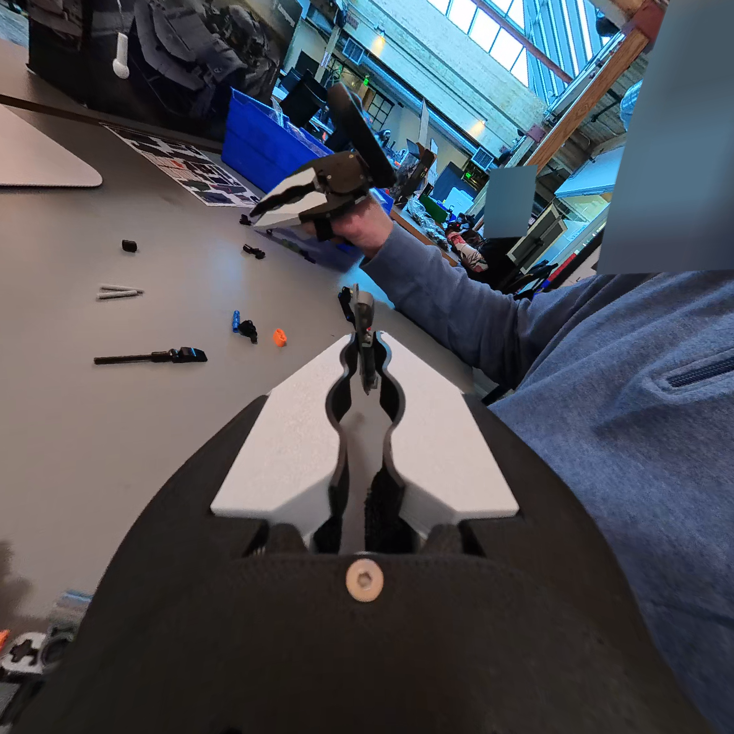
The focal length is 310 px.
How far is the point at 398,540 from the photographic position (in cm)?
19.6

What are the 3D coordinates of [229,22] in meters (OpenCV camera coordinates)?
(-0.208, -0.522, 0.467)

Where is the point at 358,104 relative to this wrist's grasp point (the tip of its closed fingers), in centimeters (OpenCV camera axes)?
(-0.9, -26.4, 17.7)

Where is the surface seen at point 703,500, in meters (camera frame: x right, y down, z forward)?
(0.177, 0.070, 0.162)

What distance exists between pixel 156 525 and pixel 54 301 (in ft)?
0.65

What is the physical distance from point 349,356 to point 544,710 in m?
0.10

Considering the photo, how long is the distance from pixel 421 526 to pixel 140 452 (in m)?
0.15

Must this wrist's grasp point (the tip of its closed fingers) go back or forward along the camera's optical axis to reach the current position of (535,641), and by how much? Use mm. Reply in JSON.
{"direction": "back", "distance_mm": 109}

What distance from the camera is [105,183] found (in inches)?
11.47

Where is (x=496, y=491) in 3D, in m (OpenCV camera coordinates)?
(0.028, 0.027, 0.067)

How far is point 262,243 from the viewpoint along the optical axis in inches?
15.61

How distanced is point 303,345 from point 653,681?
276mm

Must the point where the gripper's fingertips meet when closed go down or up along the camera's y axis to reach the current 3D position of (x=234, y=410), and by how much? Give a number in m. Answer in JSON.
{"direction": "down", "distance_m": 0.044}

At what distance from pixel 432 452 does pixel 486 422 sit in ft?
0.06

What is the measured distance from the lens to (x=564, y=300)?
0.39 m

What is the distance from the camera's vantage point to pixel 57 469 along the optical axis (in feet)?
0.42

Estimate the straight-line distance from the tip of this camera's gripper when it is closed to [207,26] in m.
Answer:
0.60

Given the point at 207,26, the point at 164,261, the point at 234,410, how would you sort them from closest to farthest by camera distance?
the point at 234,410 → the point at 164,261 → the point at 207,26

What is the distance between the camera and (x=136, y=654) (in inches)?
1.65

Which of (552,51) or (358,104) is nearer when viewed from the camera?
(358,104)

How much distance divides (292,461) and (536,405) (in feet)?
0.89

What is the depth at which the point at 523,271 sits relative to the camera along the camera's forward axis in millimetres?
1759

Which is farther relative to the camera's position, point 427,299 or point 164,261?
point 427,299

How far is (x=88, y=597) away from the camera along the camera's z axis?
0.09m

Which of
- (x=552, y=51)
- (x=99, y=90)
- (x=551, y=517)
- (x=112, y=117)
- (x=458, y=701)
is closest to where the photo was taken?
(x=458, y=701)

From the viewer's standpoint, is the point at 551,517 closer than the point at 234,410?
Yes

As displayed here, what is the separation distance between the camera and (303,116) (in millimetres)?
2213
